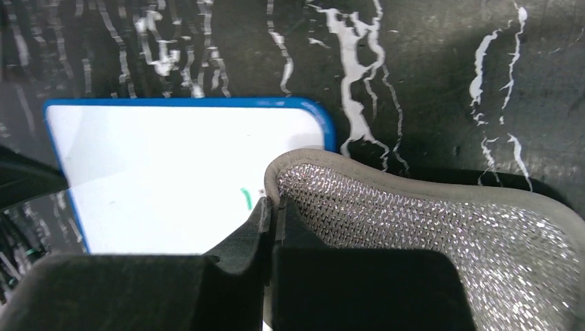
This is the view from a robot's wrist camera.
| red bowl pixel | No red bowl visible. |
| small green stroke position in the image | [248, 198] |
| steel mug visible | No. |
